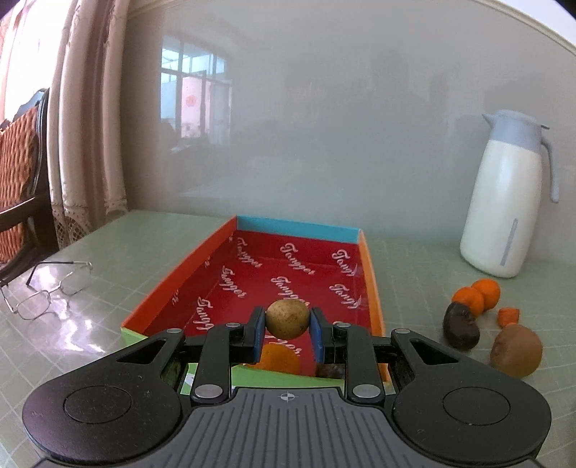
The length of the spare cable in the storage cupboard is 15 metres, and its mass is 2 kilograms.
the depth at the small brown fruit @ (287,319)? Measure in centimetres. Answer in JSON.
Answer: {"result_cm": 12.7}
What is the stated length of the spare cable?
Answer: The stated length of the spare cable is 15 metres.
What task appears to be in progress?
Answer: The gripper appears to be moving a small brown, rounded item into or out of the box.
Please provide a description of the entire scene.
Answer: A box with a red interior and sides of different colours stands on a pale table, with a few rounded, fruit-like items inside it. A white jug with a grey handle and several orange, dark and brown items are on the right, while a pair of glasses lies on the left. A black gripper is visible in the foreground, and a pale wall, a curtain and a chair are in the background.
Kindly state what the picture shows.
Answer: The picture shows a black gripper holding a small brown, rounded item in front of a multicoloured box on a table, with a white jug and other fruit-like items nearby.
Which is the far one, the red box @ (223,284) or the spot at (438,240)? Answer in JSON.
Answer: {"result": "spot at (438,240)"}
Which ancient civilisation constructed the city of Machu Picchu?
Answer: The Inca civilisation
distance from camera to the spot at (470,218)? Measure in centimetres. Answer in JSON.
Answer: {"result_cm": 37.0}
